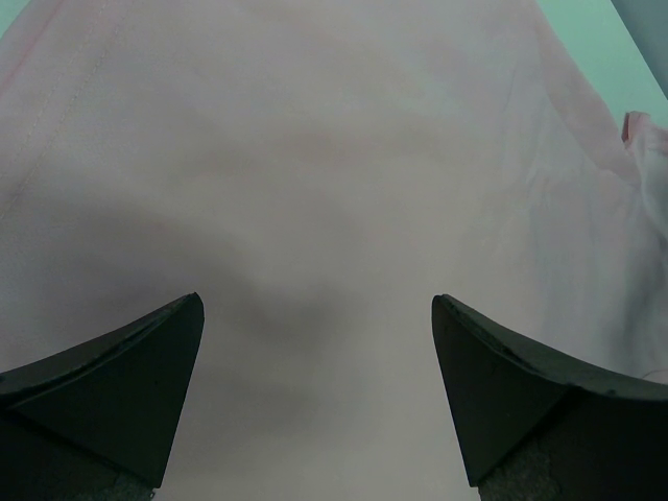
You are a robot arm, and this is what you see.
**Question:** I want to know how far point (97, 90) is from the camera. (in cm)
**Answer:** approximately 15.0 cm

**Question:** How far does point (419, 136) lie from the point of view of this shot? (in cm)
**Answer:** approximately 23.4 cm

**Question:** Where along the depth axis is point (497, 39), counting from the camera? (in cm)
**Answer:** approximately 26.5 cm

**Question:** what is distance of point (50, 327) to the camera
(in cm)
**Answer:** approximately 14.6 cm

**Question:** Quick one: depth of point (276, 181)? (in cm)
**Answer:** approximately 19.0 cm

